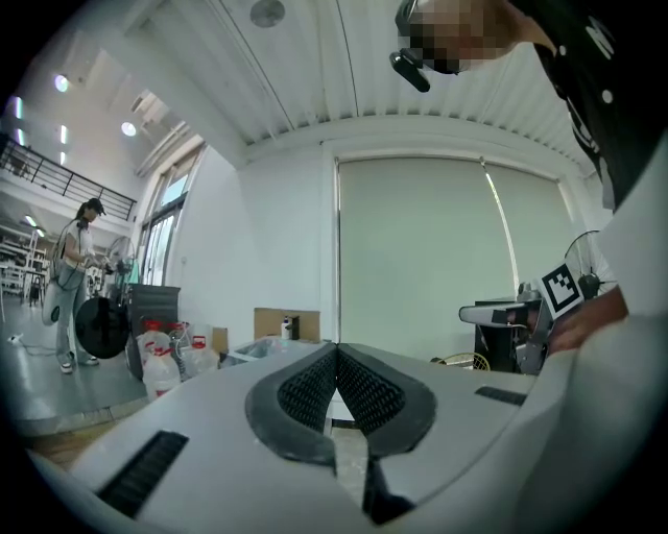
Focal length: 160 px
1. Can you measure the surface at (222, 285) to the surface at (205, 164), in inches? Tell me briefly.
About 84.9 in apart.
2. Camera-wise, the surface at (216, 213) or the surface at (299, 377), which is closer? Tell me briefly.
The surface at (299, 377), it seems.
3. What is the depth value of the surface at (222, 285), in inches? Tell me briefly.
It's roughly 56.6 in from the lens.
